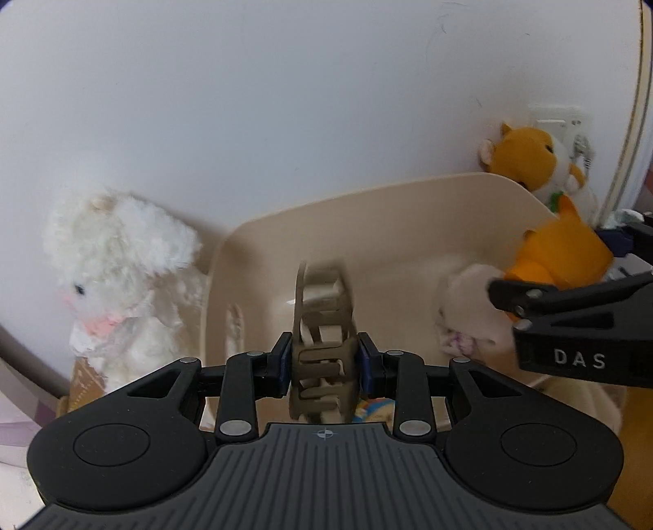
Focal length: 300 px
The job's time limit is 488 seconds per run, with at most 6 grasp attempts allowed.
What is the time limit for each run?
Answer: Each run has a time limit of 488 seconds.
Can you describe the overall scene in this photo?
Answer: A black gripper holds a brownish claw hair clip over an open beige bin set against a pale wall. A fluffy white plush sits to the left of the bin, and orange and white plush toys are on the right.
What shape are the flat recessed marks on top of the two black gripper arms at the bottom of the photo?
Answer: Oval
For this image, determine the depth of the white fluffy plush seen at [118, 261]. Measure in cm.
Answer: 18.0 cm
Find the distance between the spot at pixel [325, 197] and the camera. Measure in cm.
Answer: 26.3 cm
